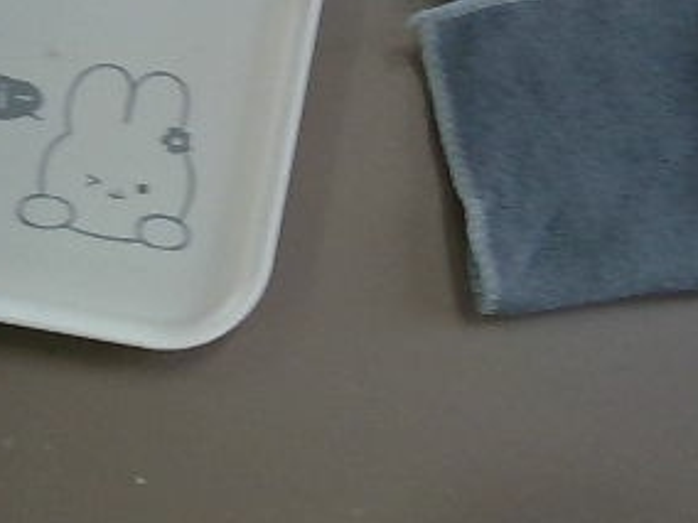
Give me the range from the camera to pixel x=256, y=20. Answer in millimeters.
~411 millimeters
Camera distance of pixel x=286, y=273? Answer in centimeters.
~39.6 centimeters
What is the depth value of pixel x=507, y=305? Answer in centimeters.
~39.4 centimeters
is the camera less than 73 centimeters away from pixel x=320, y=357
Yes
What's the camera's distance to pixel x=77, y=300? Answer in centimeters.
~38.2 centimeters
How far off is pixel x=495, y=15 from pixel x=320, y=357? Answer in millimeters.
~136 millimeters
